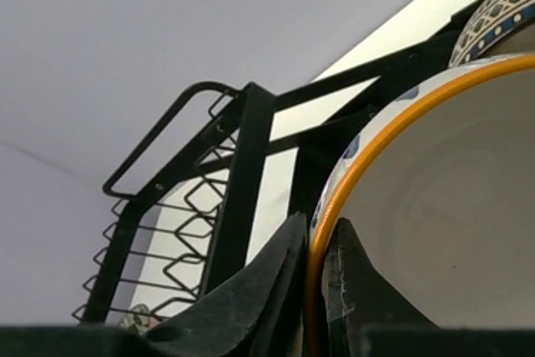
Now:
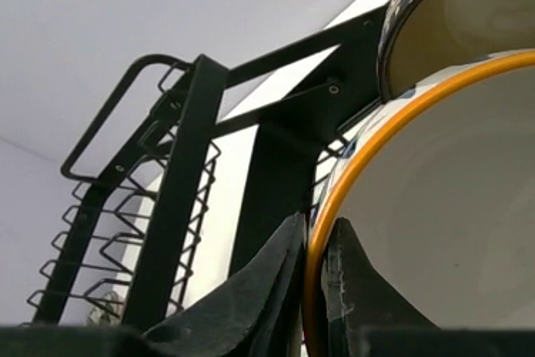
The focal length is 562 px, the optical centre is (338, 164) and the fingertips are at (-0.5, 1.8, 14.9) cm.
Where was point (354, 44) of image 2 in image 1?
[396, 75]
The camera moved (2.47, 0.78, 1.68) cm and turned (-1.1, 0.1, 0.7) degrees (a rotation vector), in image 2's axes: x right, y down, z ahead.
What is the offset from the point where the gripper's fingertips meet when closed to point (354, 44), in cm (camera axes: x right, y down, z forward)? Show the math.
In image 1: (396, 75)
Lens distortion: small
Without the rotation = (396, 75) rotated by (1.1, -0.1, -0.7) degrees = (394, 63)
Disparity in x = 394 − 354 = 40 px
Pixels from centre = 394 − 338 = 56 px
Depth = (focal length × move right − pixels from centre × move ahead) / disparity = (562 × 2.47 − 56 × 1.68) / 40 = (1388.14 − 94.08) / 40 = 1294.06 / 40 = 32.4 cm
Right of the camera = (x − centre x) × depth / focal length = (354 − 338) × 32.4 / 562 = 0.9 cm
Down from the camera = (y − centre y) × depth / focal length = (44 − 164) × 32.4 / 562 = -6.9 cm
From the fingertips = (right, down, depth) − fingertips = (0.9, -6.9, 32.4) − (-0.5, 1.8, 14.9) = (1.4, -8.7, 17.5) cm
Between the fingers? no
